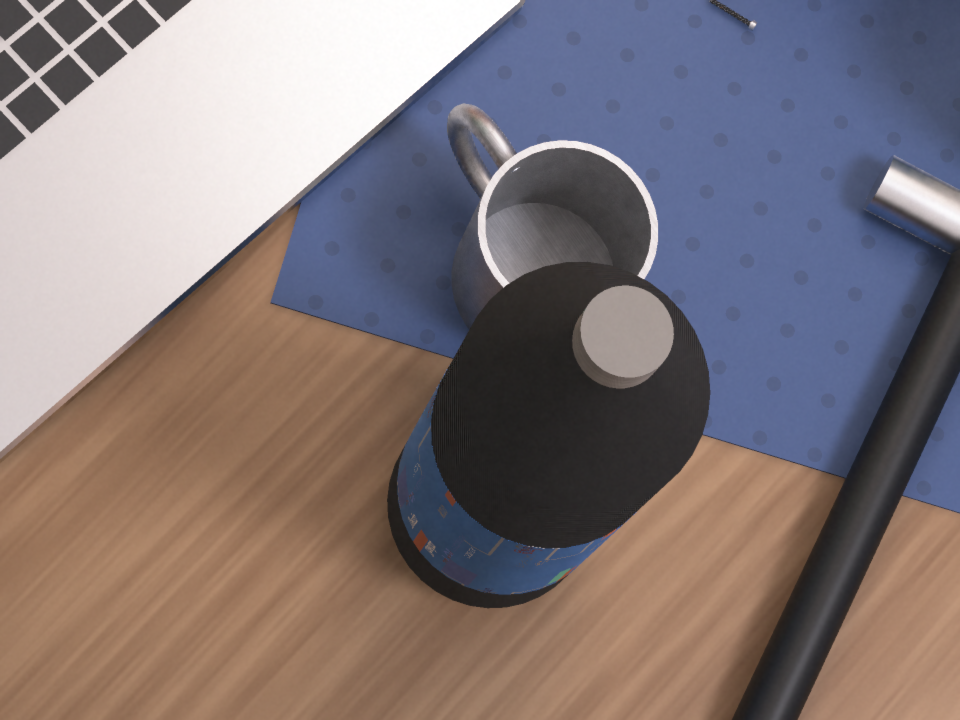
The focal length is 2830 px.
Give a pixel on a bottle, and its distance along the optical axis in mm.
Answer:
(547,433), 936 mm

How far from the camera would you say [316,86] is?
3.976 ft

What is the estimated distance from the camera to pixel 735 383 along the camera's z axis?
1.220 m

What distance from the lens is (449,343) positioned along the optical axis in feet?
3.958

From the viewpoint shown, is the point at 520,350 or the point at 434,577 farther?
the point at 434,577

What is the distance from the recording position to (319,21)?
1219 millimetres

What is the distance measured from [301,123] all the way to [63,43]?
0.106 metres

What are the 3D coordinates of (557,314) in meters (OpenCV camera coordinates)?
(0.026, -0.015, 0.931)

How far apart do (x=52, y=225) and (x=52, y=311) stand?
1.46 inches

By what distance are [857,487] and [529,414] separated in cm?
29.6

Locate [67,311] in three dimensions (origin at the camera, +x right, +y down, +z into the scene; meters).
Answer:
(-0.171, -0.020, 1.175)

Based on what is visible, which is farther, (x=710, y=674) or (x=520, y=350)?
(x=710, y=674)

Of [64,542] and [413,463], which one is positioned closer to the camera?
[413,463]

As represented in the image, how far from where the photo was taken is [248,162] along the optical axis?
3.938 feet

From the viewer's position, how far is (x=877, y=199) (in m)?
1.225

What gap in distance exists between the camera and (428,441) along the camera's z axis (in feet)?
3.435

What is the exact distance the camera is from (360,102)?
121.3 cm

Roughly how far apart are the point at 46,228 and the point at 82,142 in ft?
0.133
